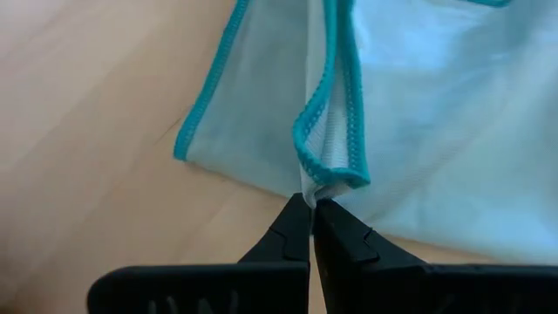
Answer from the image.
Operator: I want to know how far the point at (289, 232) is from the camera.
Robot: 7.3 centimetres
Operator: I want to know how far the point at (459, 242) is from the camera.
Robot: 13.5 centimetres
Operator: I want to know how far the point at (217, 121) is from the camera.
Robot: 14.5 centimetres
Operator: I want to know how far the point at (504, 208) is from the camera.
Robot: 13.9 centimetres
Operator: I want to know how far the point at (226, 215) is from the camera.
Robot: 13.7 centimetres
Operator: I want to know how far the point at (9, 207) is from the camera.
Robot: 13.5 centimetres
